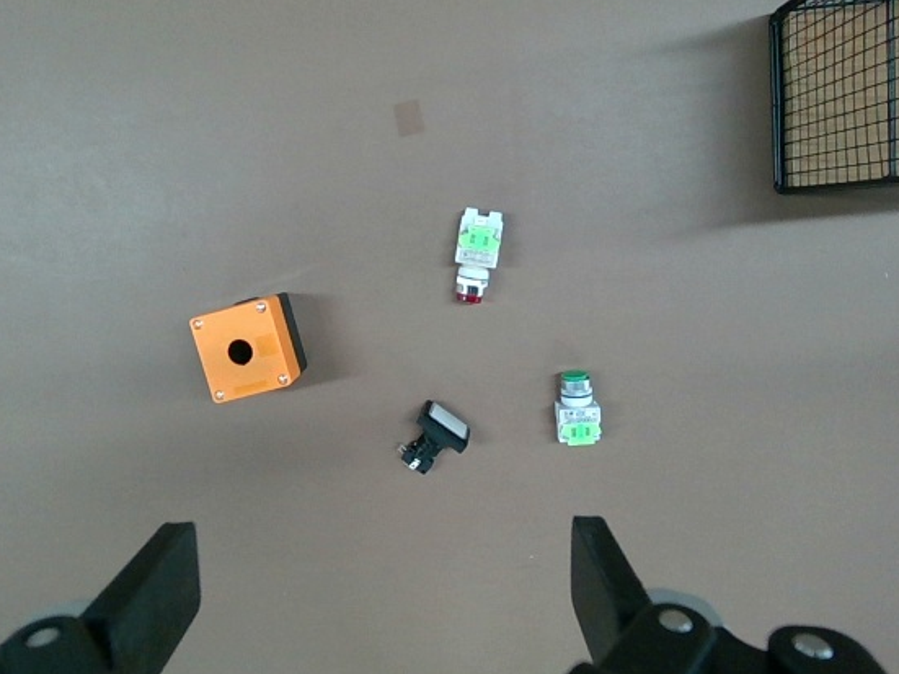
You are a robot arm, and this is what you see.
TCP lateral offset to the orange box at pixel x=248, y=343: left: 14.3 cm
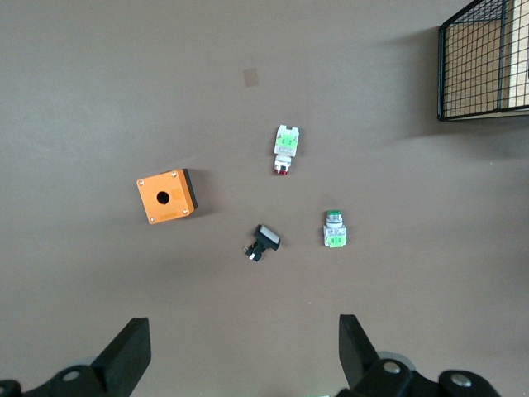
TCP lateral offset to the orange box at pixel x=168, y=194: left: 15.4 cm
